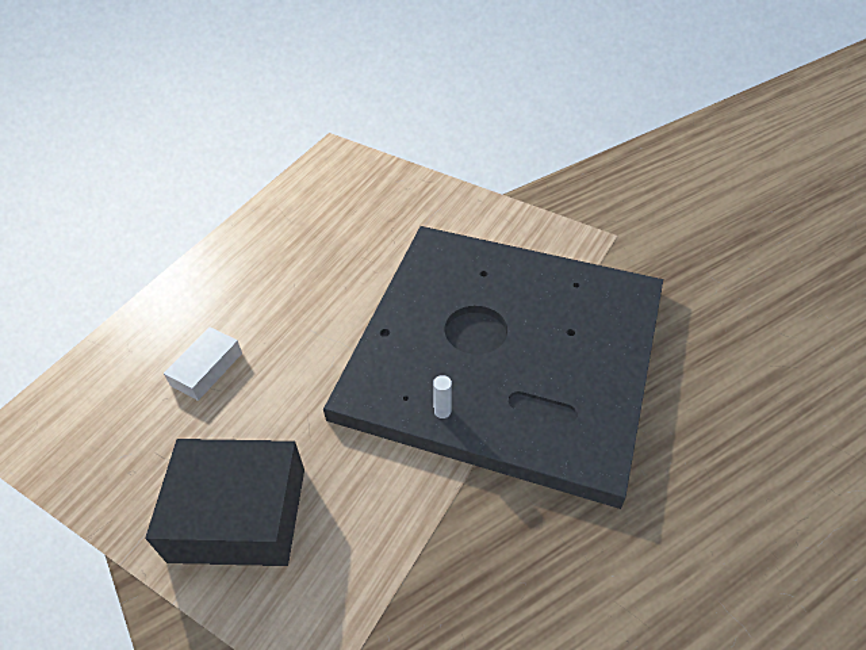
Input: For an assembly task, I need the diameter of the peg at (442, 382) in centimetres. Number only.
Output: 1.2
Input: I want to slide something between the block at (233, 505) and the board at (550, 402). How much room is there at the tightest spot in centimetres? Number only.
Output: 3.9
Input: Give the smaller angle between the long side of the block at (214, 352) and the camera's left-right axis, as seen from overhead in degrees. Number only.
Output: 61
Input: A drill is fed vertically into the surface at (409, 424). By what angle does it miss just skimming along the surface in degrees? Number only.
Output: 90
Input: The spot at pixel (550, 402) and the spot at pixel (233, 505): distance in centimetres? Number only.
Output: 21.9
